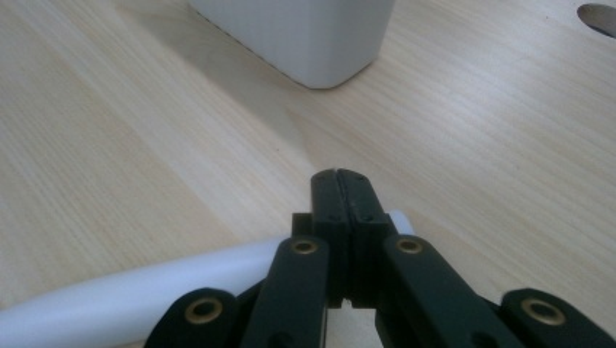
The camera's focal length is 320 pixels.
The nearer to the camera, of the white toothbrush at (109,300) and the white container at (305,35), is the white toothbrush.
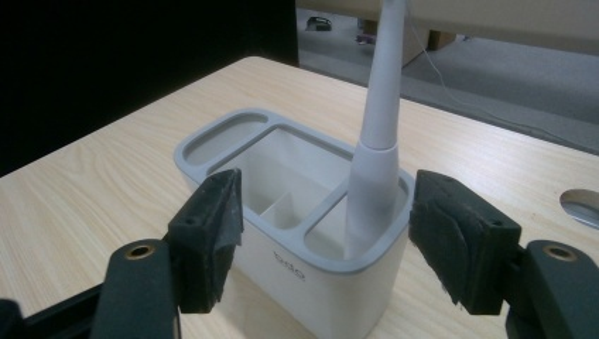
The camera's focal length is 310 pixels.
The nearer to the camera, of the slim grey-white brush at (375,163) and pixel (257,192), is the slim grey-white brush at (375,163).
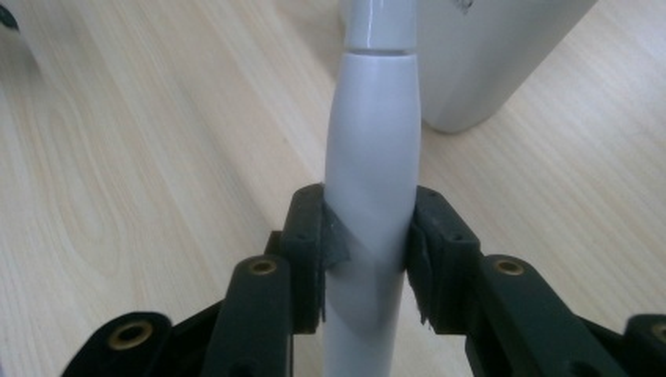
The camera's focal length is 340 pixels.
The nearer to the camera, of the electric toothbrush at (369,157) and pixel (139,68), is the electric toothbrush at (369,157).
